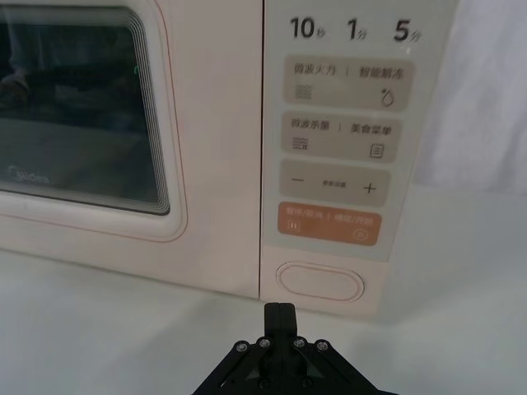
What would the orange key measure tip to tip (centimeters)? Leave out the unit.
5.8

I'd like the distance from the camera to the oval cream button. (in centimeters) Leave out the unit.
21.3

